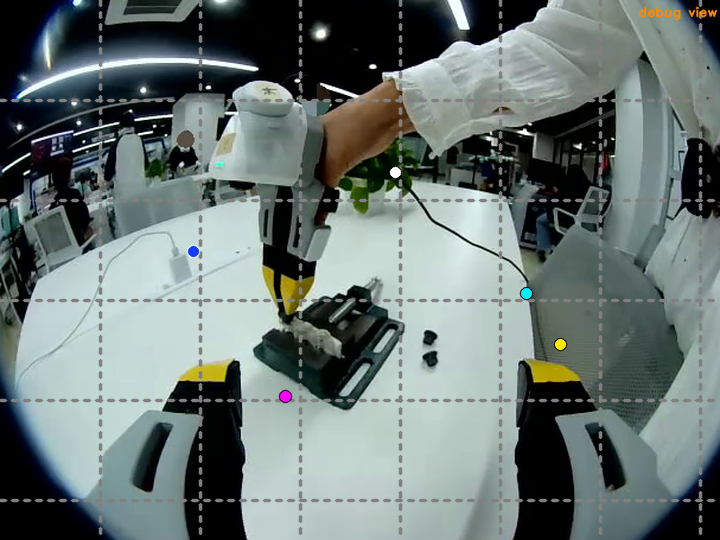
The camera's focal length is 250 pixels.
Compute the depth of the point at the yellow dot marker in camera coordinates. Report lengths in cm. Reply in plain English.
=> The camera sees the point at the yellow dot marker at a depth of 26.2 centimeters.
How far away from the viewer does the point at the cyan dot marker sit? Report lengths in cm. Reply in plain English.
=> From the lens, the point at the cyan dot marker is about 40.8 centimeters away.
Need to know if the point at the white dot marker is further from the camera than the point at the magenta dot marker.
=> Yes
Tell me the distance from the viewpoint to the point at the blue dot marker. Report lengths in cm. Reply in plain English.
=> The distance between the lens and the point at the blue dot marker is 54.3 centimeters.
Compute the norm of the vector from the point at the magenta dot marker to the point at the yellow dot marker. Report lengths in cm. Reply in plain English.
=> Straight-line distance, the point at the magenta dot marker to the point at the yellow dot marker: 36.3 centimeters.
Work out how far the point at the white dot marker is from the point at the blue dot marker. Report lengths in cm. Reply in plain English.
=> Between the point at the white dot marker and the point at the blue dot marker, the distance is 65.1 centimeters.
